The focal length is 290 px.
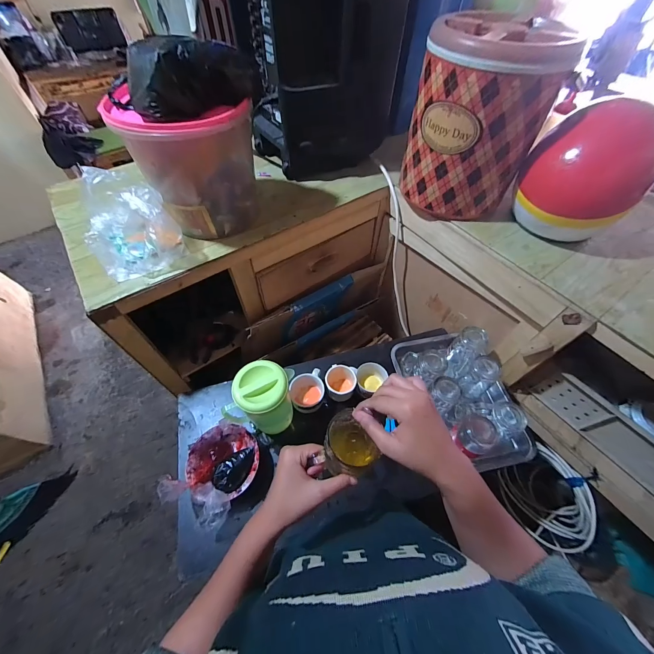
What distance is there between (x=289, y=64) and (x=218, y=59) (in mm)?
202

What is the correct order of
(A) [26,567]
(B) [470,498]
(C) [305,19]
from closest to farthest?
(B) [470,498]
(C) [305,19]
(A) [26,567]

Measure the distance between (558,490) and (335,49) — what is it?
5.302ft

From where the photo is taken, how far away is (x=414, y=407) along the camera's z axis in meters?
0.310

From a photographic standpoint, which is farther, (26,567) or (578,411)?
(26,567)

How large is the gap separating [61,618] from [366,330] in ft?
5.381

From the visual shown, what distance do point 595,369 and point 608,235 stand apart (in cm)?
33.7

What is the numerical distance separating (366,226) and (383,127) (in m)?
0.260

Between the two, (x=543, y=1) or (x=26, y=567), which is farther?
(x=26, y=567)

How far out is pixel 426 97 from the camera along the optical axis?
59.2 cm

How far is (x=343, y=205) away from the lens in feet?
2.493

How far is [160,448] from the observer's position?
144.0 cm

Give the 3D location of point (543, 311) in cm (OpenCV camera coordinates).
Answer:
(47.2, -3.5, 62.5)

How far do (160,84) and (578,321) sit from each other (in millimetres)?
853

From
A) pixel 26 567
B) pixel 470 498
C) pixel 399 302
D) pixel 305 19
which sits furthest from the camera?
pixel 26 567

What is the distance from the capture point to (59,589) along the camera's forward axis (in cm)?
114.2

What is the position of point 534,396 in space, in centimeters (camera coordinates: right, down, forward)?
(59.5, 19.9, 82.4)

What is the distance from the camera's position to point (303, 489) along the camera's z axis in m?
0.351

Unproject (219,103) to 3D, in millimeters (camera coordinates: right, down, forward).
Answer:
(-189, -393, 504)

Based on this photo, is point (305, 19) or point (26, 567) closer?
point (305, 19)

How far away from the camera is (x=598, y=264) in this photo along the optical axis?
2.090 ft

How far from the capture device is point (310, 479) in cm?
35.7

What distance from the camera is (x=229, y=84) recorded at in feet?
1.621
